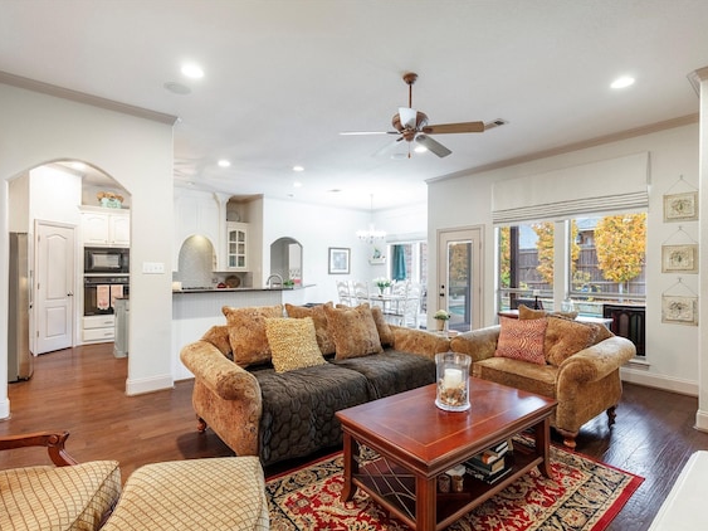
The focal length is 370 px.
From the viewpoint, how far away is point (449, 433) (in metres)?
1.80

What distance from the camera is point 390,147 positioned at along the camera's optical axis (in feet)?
10.4

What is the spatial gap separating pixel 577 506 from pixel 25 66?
4861 millimetres

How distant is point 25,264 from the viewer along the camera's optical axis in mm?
4231

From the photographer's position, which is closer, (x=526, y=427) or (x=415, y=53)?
(x=526, y=427)

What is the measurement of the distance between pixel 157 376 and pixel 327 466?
92.8 inches

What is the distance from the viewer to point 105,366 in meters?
4.82

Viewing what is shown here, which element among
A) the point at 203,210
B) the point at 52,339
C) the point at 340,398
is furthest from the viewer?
the point at 203,210

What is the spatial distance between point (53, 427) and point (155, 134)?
2819 mm

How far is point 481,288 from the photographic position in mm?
5680

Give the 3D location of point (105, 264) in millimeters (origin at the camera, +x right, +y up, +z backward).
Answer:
(-4242, 8, -6316)

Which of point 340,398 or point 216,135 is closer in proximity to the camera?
point 340,398

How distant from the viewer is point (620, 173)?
4.23m

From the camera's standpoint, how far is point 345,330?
3.33m

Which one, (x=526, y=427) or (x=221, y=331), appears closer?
(x=526, y=427)

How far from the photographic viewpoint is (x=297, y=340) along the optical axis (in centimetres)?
302

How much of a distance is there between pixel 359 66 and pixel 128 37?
162cm

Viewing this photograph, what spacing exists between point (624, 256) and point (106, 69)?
19.1 feet

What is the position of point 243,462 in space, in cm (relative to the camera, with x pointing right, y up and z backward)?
(-48, -86, -162)

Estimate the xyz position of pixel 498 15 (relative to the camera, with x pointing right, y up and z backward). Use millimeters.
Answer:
(899, 1549, -2291)

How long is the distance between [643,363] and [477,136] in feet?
10.4

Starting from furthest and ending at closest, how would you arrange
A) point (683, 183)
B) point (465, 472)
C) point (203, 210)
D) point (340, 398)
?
point (203, 210) > point (683, 183) > point (340, 398) > point (465, 472)

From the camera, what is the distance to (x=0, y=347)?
3.12m
